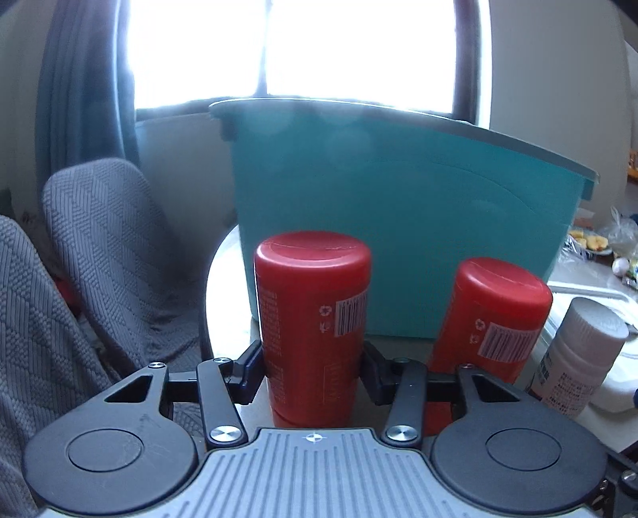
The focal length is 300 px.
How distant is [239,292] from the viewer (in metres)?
0.293

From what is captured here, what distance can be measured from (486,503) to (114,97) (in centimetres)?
103.9

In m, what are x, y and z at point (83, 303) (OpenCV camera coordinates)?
(-0.450, 0.054, 0.454)

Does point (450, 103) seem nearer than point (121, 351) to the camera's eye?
No

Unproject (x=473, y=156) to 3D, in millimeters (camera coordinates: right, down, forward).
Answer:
(98, -73, 155)

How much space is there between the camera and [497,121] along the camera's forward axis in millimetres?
724

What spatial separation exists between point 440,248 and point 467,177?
52mm

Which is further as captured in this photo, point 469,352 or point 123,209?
point 123,209

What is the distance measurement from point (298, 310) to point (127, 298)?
643mm

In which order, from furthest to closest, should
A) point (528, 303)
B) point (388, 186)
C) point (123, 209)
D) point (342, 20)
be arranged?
point (342, 20) → point (123, 209) → point (388, 186) → point (528, 303)

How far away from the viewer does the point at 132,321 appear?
1.899 feet

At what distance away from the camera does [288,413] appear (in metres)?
0.132

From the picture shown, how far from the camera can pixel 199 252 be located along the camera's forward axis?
97.3cm

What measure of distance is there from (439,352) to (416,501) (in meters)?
0.094

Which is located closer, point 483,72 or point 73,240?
point 73,240

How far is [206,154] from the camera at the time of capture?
2.715 feet

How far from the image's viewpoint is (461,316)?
4.43 inches

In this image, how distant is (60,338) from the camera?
15.18 inches

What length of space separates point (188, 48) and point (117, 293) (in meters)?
0.891

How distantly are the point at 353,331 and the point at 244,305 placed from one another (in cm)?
17.6

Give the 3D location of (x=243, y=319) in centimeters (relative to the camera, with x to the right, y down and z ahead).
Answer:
(-6.1, 3.8, 25.4)

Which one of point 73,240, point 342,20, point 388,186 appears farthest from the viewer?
point 342,20

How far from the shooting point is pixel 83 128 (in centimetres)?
60.9
